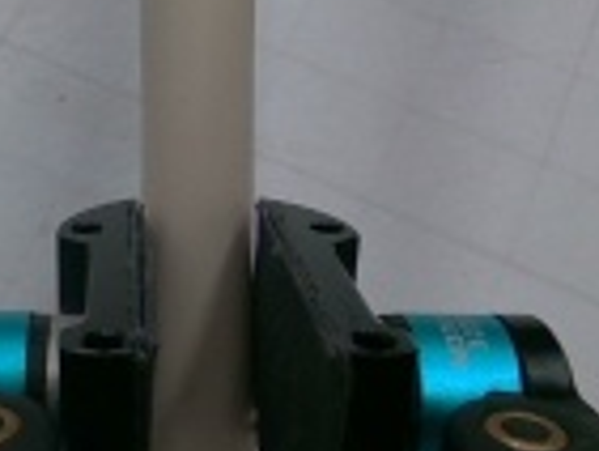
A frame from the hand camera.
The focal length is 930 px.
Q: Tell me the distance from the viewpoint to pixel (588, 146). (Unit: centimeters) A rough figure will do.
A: 17 cm
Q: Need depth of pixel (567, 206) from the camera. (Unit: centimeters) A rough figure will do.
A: 17 cm
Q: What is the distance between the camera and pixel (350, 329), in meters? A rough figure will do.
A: 0.08 m
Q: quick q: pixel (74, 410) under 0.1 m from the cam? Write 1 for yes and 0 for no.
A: 1
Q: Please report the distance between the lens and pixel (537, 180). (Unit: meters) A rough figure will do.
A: 0.17 m
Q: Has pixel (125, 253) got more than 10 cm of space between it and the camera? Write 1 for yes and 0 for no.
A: 0
